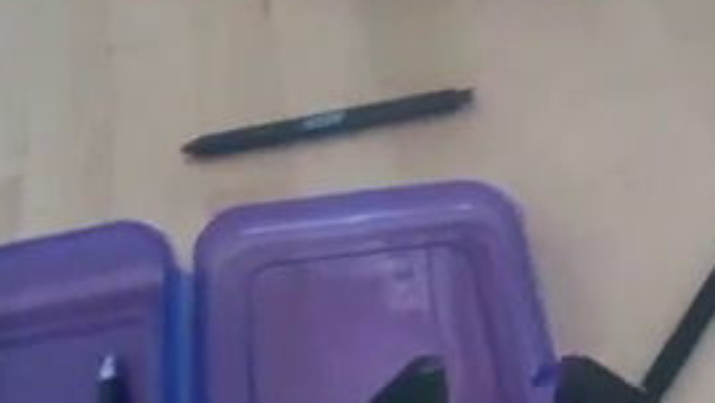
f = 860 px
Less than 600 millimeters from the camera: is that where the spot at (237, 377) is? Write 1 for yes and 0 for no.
1

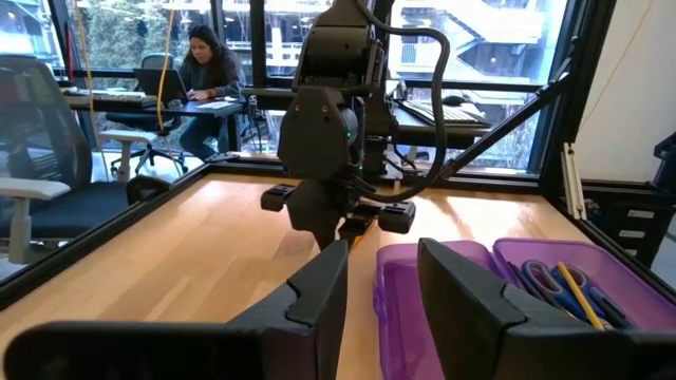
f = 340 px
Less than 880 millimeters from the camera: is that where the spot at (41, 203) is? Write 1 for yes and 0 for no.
0

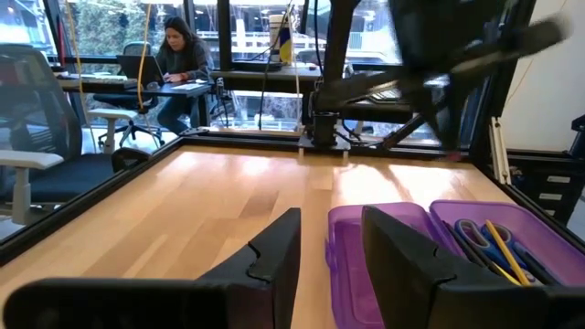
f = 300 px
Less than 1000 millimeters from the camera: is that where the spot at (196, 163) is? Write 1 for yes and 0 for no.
1

